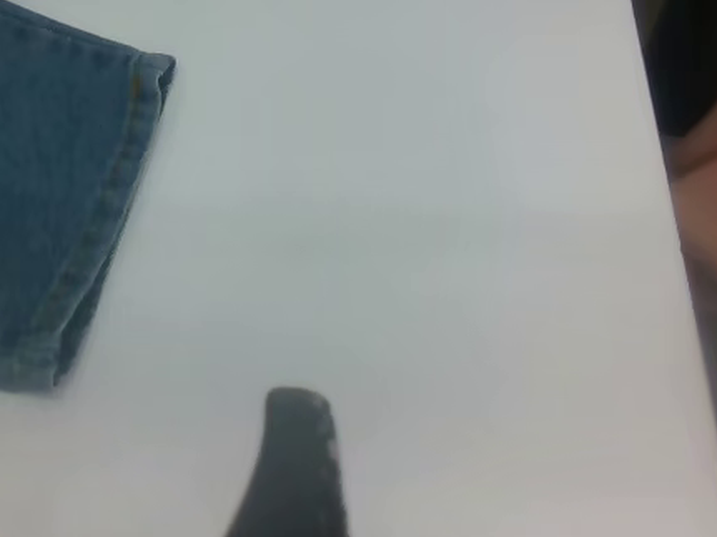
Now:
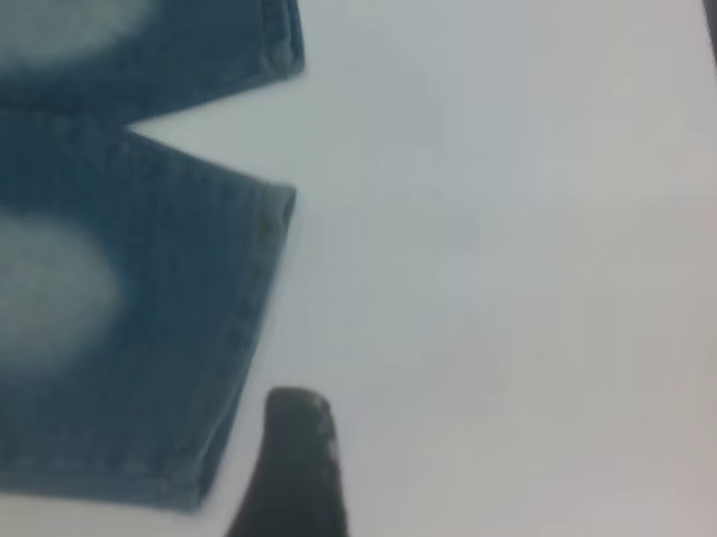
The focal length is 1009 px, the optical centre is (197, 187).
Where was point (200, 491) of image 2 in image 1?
[58, 369]
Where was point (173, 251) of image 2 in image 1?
[36, 121]
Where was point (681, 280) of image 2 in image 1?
[579, 152]
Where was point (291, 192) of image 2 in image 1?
[170, 62]
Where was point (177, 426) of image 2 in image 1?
[33, 303]
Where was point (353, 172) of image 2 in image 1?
[238, 41]
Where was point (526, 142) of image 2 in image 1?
[422, 14]
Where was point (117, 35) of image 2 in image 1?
out of view
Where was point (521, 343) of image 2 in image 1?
[412, 215]
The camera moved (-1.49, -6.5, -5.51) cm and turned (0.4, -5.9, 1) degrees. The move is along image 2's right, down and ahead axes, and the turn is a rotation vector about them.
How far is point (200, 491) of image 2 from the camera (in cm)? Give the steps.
Match in image 1: (58, 369)
Lens distortion: small
Without the rotation = (58, 369) rotated by (-0.4, 5.9, -1) degrees = (166, 376)
Disparity in y = 376 - 491 = -115 px
Pixels from centre = 376 - 187 = 189 px
Depth = (focal length * move down - pixels from centre * move ahead) / disparity = (1009 * (-6.5) - 189 * (-5.51)) / (-115) = (-6558.5 - (-1041.39)) / (-115) = -5517.11 / (-115) = 48.0 cm
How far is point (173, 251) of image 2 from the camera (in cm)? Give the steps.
Match in image 1: (36, 121)
Lens distortion: small
Without the rotation = (36, 121) rotated by (-0.4, 5.9, -1) degrees = (140, 131)
Disparity in y = 131 - 251 = -120 px
Pixels from centre = 131 - 187 = -56 px
Depth = (focal length * move down - pixels from centre * move ahead) / disparity = (1009 * (-6.5) - (-56) * (-5.51)) / (-120) = (-6558.5 - 308.56) / (-120) = -6867.06 / (-120) = 57.2 cm
